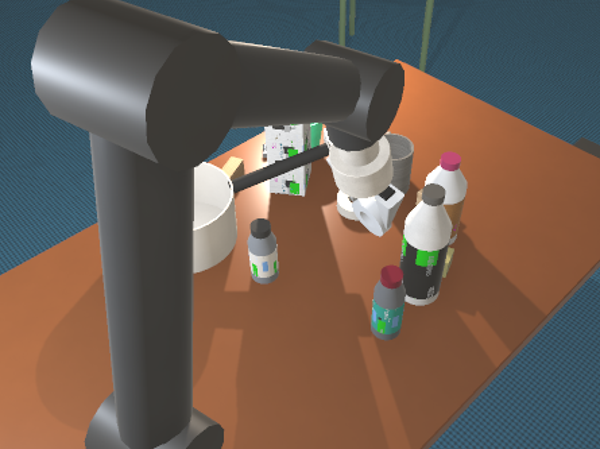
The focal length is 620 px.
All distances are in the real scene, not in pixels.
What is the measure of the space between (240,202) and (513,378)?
43.01 inches

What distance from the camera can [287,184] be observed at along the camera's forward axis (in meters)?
1.084

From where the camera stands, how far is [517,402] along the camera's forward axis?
1710mm

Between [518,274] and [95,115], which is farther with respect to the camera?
[518,274]

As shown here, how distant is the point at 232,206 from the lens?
969mm

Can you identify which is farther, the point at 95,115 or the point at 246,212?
the point at 246,212

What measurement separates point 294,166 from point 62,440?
19.98 inches

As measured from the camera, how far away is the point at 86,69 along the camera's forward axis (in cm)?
37.6

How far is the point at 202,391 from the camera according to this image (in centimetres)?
83.4

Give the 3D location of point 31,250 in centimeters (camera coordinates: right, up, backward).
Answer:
(-92.9, -8.8, -216.9)

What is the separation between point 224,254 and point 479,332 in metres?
0.409

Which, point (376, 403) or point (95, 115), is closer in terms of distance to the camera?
point (95, 115)

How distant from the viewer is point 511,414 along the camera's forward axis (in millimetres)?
1686

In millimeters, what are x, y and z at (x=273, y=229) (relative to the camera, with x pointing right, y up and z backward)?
(-45, -9, -1042)

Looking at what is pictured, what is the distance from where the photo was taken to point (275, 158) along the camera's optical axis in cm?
104.7

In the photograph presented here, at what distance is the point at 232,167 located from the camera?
1.099 meters

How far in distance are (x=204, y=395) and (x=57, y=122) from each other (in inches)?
86.44
